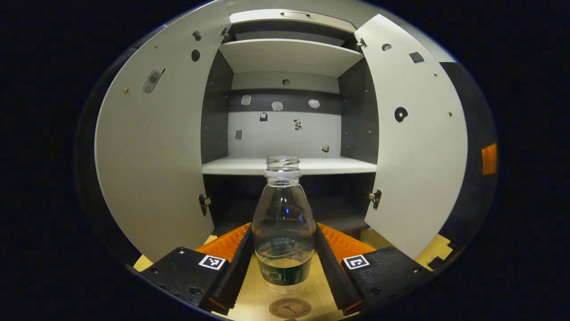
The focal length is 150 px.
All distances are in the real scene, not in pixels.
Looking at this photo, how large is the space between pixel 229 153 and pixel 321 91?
500mm

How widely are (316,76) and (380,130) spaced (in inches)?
16.77

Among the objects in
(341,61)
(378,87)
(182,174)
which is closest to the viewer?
(182,174)

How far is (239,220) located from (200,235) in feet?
0.494

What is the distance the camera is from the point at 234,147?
1.816 feet

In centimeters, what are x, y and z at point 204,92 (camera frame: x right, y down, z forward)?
(-19.3, -19.2, 26.6)

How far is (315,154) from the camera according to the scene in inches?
23.13

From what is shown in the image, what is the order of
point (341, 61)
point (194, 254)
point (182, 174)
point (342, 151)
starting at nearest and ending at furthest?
point (194, 254)
point (182, 174)
point (341, 61)
point (342, 151)

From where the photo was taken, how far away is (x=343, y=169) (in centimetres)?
31.8

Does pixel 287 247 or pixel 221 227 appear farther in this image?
pixel 221 227

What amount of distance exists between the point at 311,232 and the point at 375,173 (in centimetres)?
32.6

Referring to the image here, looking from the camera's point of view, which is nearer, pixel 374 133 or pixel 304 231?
pixel 304 231

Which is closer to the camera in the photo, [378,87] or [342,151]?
[378,87]

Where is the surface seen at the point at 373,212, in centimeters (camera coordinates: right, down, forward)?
(25.0, 16.0, 31.7)

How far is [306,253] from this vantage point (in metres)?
0.104

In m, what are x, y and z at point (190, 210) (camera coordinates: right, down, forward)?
(-0.186, 0.108, 0.225)

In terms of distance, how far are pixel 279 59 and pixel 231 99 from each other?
10.67 inches

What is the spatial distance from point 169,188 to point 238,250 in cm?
17.2

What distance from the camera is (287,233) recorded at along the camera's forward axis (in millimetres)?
102

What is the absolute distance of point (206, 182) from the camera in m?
0.315

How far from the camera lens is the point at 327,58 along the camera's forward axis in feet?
1.239

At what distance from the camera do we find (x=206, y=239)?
26.1 centimetres

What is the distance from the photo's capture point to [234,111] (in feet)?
1.722
